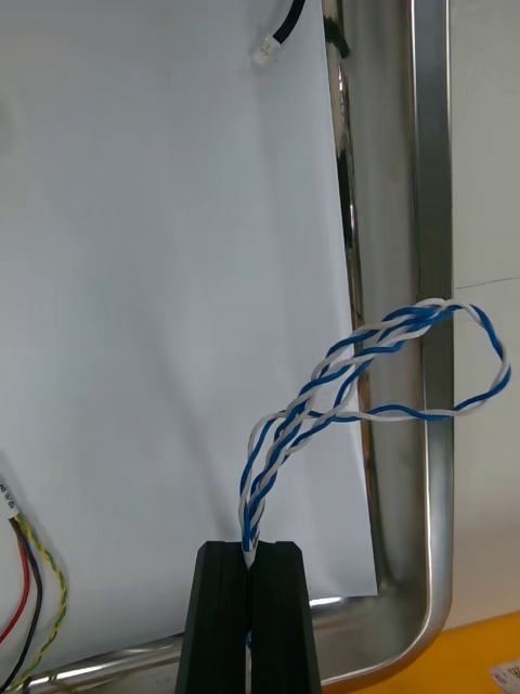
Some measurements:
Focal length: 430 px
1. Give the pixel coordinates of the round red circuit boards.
No round red circuit boards visible
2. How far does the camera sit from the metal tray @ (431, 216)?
12.4 centimetres
